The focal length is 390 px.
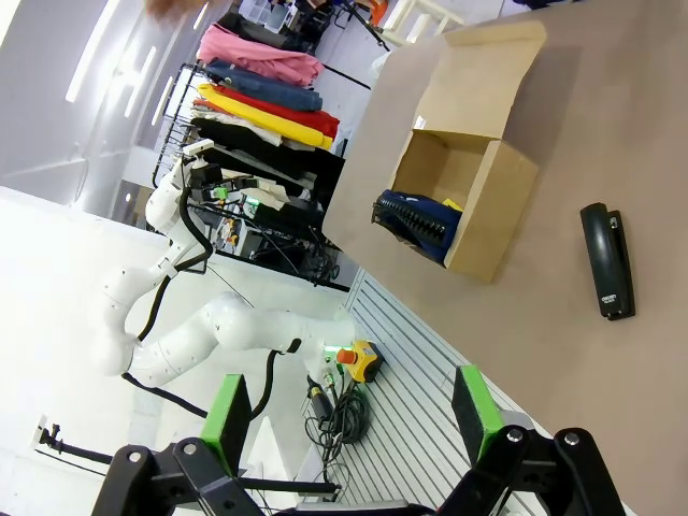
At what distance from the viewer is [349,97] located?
12.287ft

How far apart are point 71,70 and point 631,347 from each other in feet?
11.709

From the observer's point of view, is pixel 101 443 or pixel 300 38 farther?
pixel 300 38

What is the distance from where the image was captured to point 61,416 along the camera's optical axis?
1.317 metres

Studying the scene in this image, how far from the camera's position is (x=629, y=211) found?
0.347m

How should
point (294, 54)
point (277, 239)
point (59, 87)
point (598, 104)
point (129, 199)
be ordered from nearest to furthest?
point (598, 104) → point (294, 54) → point (59, 87) → point (277, 239) → point (129, 199)

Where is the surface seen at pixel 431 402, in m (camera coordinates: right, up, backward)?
(0.177, -0.278, -0.747)

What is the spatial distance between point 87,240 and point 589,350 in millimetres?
1944

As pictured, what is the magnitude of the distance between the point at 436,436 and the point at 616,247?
0.525m

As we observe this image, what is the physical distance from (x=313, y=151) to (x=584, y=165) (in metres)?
1.821

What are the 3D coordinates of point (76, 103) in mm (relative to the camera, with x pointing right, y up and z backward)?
(-2400, 1455, -2687)

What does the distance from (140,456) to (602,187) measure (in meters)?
0.490

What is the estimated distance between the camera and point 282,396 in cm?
134.1

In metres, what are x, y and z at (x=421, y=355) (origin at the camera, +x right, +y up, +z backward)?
(0.167, -0.193, -0.814)

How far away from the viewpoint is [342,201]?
3.541 ft

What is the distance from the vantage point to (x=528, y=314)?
45.0 cm

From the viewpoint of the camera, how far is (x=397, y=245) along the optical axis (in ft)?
2.517

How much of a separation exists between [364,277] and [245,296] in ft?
1.361

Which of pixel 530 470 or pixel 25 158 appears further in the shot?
pixel 25 158

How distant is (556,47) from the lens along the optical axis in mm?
477

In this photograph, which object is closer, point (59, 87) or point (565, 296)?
point (565, 296)

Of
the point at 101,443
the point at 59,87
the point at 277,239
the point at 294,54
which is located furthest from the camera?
the point at 277,239

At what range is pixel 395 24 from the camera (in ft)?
7.728
